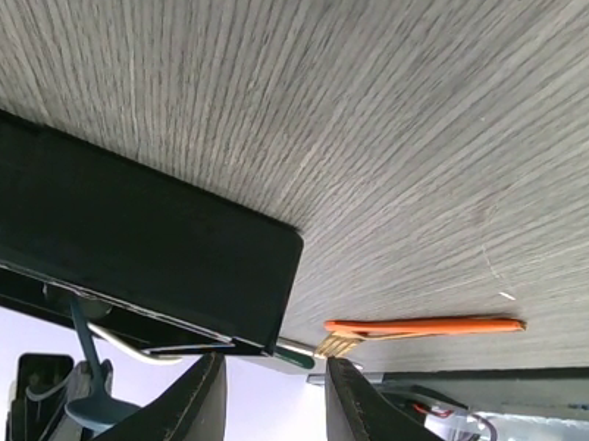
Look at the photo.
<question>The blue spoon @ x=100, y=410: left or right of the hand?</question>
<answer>left</answer>
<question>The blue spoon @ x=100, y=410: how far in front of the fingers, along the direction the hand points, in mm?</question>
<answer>roughly 70 mm</answer>
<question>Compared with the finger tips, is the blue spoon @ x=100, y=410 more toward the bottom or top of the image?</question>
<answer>bottom</answer>
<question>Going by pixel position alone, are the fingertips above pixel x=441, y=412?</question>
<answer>yes</answer>
